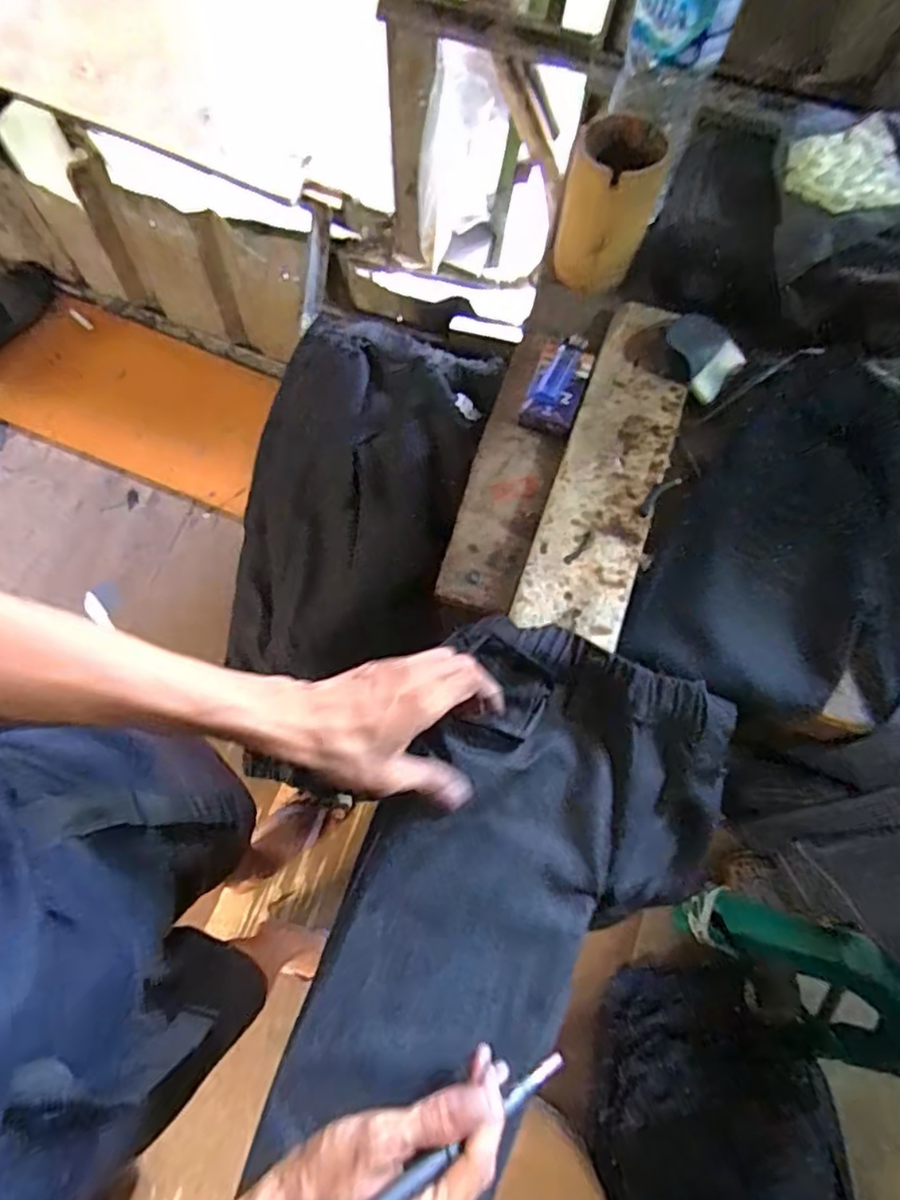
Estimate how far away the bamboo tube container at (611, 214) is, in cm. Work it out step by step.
Edges: (635, 114), (582, 294)
Physical size ~ 19.0 cm
Size in the image = sqrt((635 - 582)**2 + (294 - 114)**2) = 188 px
Focal length ~ 630 px
Distance = focal length * physical size / size in the image = 630 * 19.0 / 188 = 63.7 cm
